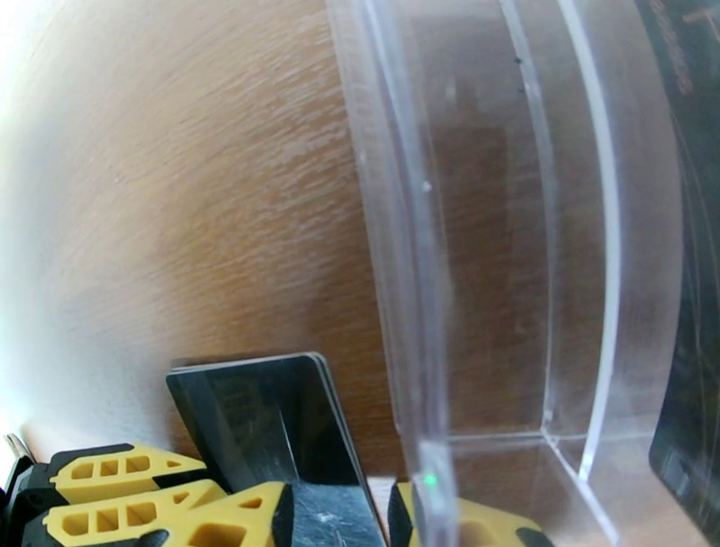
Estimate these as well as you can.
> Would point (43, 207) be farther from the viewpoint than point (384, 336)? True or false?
true
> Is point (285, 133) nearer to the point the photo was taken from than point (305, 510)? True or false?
true
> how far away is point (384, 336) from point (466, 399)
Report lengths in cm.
It comes to 2.0 cm.
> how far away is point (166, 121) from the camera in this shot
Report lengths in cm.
Roughly 7.7 cm from the viewpoint.
